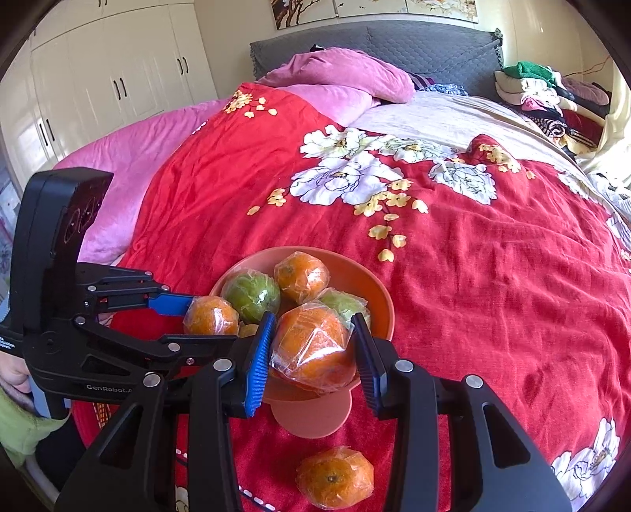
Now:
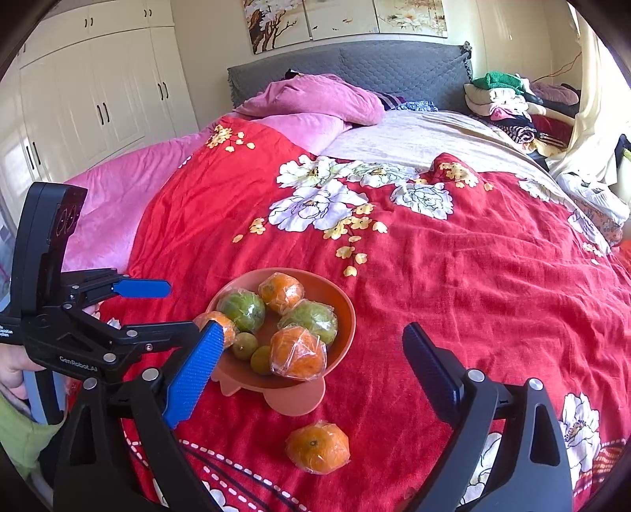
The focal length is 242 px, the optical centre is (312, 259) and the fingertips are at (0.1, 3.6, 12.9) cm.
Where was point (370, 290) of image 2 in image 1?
[410, 281]
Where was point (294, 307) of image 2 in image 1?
[317, 297]
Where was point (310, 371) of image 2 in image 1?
[331, 378]
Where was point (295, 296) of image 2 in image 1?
[318, 282]
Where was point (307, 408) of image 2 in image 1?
[327, 429]
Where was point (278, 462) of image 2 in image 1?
[285, 486]
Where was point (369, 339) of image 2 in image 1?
[408, 343]
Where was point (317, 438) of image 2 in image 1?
[337, 472]
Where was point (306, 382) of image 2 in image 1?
[327, 394]
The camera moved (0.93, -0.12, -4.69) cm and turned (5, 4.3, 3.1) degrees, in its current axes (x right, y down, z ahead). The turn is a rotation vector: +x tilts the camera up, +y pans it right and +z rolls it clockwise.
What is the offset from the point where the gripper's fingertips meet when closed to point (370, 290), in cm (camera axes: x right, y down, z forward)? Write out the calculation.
In image 1: (410, 281)
Lens distortion: too large to triangulate
Estimated depth ≈ 23.9 cm
Right of the camera = (x - centre x) * depth / focal length = (370 - 312) * 23.9 / 242 = 5.7 cm
Down from the camera = (y - centre y) * depth / focal length = (290 - 259) * 23.9 / 242 = 3.1 cm
From the fingertips = (right, down, depth) - fingertips = (5.7, 3.1, 23.9) - (0.1, 3.6, 12.9) = (5.6, -0.5, 11.0) cm
Is that point where the fingertips would close? no
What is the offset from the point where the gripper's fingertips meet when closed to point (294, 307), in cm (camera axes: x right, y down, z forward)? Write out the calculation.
In image 1: (317, 297)
Lens distortion: small
With the camera's turn undone = (317, 297) rotated by (-5, -4.3, -3.1) degrees = (301, 319)
Shift in y = 319 - 307 = 12 px
Pixels from centre = 319 - 259 = 60 px
Depth = (focal length * move down - pixels from centre * move ahead) / shift = (242 * (-0.12) - 60 * (-4.69)) / 12 = (-29.04 - (-281.4)) / 12 = 252.36 / 12 = 21.0 cm
Right of the camera = (x - centre x) * depth / focal length = (294 - 312) * 21.0 / 242 = -1.6 cm
Down from the camera = (y - centre y) * depth / focal length = (307 - 259) * 21.0 / 242 = 4.2 cm
From the fingertips = (right, down, depth) - fingertips = (-1.6, 4.2, 21.0) - (0.1, 3.6, 12.9) = (-1.7, 0.6, 8.1) cm
Is that point where the fingertips would close? no
